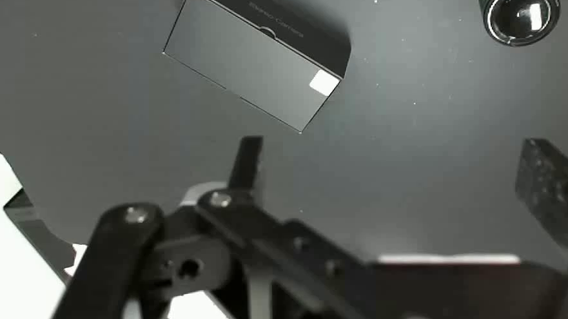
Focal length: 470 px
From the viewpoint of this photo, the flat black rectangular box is 21.8 in away.
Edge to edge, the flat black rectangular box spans 5.2 in.
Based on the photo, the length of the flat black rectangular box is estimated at 7.8 in.
